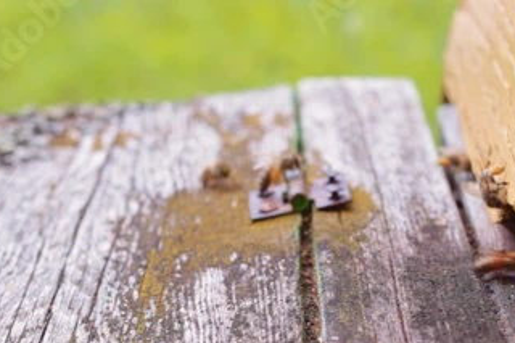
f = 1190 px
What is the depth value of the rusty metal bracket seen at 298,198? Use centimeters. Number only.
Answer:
44.1
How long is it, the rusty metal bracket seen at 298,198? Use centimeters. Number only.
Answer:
3.8
